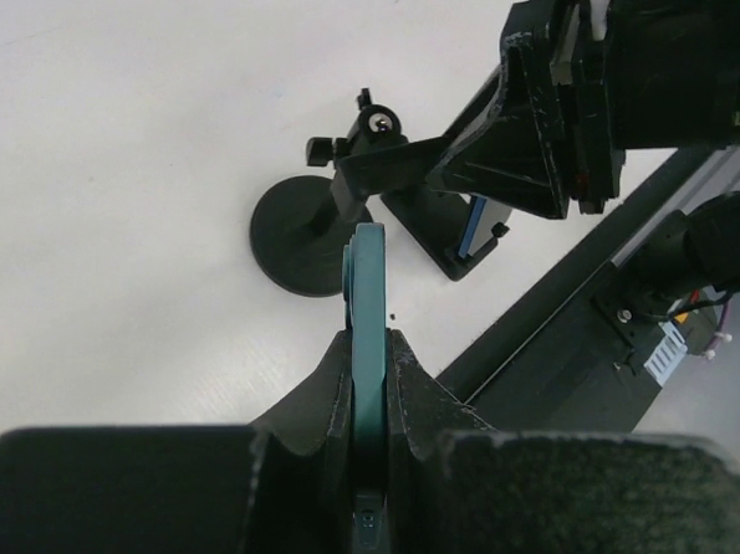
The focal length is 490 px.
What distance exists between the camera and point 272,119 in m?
0.463

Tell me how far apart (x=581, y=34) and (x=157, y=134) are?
36.5 centimetres

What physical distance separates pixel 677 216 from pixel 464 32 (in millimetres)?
336

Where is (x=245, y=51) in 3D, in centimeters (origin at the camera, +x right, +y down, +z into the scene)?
(-12.1, -22.0, 47.7)

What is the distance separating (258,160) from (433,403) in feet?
1.298

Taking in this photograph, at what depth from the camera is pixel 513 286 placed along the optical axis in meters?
0.488

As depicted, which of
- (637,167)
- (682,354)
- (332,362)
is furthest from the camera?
(637,167)

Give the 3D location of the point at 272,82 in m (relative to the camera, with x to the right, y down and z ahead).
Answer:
(-0.094, -0.189, 0.476)

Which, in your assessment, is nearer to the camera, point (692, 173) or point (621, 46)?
point (621, 46)

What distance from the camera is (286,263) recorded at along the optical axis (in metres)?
0.411

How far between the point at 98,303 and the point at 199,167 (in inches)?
5.56

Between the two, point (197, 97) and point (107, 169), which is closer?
point (107, 169)

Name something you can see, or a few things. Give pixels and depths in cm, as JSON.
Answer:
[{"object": "phone", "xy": [371, 288], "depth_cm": 12.1}]

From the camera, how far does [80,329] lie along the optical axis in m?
0.358

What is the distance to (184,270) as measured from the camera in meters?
0.394

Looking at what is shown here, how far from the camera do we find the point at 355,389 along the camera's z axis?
102mm

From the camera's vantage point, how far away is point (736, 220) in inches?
16.42

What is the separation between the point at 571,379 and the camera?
46.8 cm
